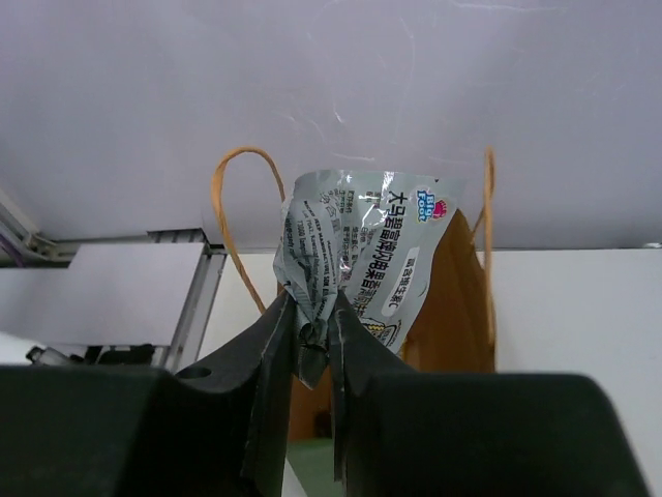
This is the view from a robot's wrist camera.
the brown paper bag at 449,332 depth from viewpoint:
33.1 centimeters
